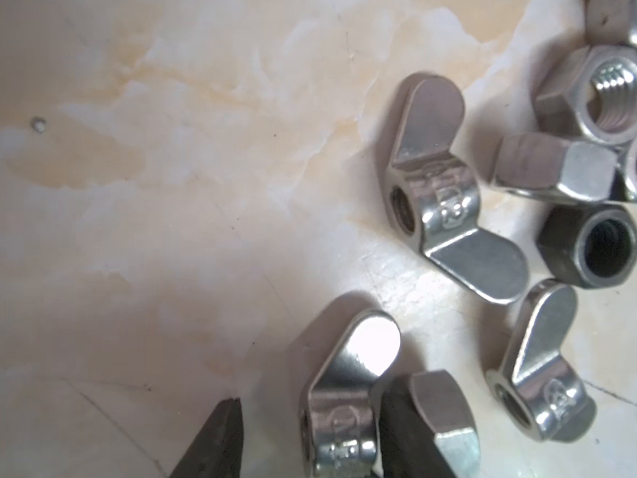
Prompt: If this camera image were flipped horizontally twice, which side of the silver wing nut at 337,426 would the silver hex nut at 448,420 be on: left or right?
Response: right

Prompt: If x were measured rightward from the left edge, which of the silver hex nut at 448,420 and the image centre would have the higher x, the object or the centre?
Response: the object

